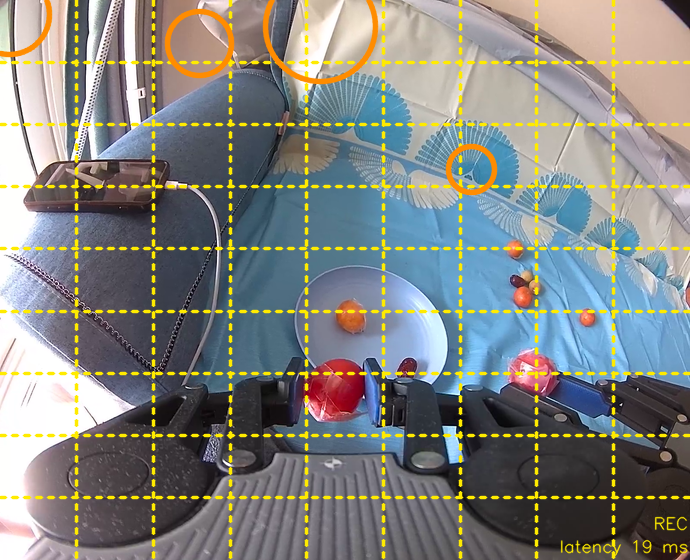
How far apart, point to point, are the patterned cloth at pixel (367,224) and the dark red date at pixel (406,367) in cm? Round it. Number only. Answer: 28
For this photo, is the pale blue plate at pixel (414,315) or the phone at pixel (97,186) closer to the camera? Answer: phone
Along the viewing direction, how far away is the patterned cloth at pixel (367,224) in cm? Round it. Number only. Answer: 56
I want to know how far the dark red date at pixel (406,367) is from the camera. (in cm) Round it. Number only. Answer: 37
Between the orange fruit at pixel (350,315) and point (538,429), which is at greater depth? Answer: orange fruit at pixel (350,315)
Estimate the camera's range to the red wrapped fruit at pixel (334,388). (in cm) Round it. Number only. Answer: 13
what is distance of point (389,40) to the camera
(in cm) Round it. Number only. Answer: 52
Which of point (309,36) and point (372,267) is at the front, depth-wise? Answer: point (372,267)
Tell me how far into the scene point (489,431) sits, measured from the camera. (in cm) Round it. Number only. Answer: 7
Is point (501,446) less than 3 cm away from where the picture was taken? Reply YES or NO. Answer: NO
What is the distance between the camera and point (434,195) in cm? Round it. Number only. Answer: 67
